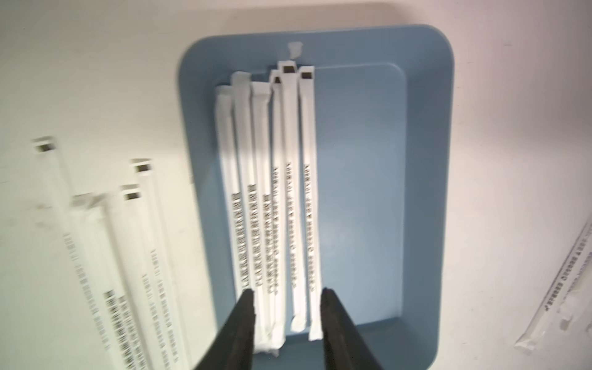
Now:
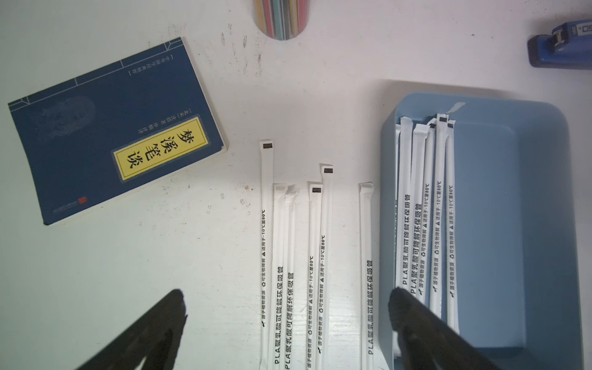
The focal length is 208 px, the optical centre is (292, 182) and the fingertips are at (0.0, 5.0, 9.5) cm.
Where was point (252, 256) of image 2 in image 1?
[71, 285]
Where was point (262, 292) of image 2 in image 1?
[95, 319]
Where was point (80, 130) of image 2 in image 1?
out of view
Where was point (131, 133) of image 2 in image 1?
out of view
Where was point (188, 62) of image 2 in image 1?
out of view
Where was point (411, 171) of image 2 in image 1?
[254, 152]
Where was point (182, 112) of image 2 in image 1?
out of view
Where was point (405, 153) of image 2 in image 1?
[242, 127]
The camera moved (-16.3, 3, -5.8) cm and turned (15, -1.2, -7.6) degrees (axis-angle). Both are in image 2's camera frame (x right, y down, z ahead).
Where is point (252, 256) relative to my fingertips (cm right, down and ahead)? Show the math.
Match in image 1: (71, 285)
Lens distortion: small
Without the rotation = (71, 285) rotated by (-15, 1.2, 7.6) degrees = (28, 323)
Shift in x = 28 - 252 = -224 px
Pixels from centre = 28 - 292 = -264 px
Depth = (focal length · move right - pixels from centre · move ahead) / shift = (208 · (-16.3) - (-264) · (-5.8)) / (-224) = (-3390.4 - 1531.2) / (-224) = -4921.6 / (-224) = 22.0 cm
Right of the camera ≈ -4.2 cm
Down from the camera ≈ 7.3 cm
Offset = (right, down, depth) - fingertips = (-4.2, 7.3, 22.0) - (0.0, 5.0, 9.5) = (-4.2, 2.3, 12.5) cm
Between the fingers? no
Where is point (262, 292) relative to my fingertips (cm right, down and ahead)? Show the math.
Match in image 1: (95, 319)
Lens distortion: small
Without the rotation = (95, 319) rotated by (-15, 1.2, 7.6) degrees = (36, 374)
Shift in x = 36 - 262 = -226 px
Pixels from centre = 36 - 292 = -256 px
Depth = (focal length · move right - pixels from centre · move ahead) / shift = (208 · (-16.3) - (-256) · (-5.8)) / (-226) = (-3390.4 - 1484.8) / (-226) = -4875.2 / (-226) = 21.6 cm
Right of the camera ≈ -3.1 cm
Down from the camera ≈ 10.6 cm
Offset = (right, down, depth) - fingertips = (-3.1, 10.6, 21.6) - (0.0, 5.0, 9.5) = (-3.1, 5.6, 12.1) cm
Between the fingers? no
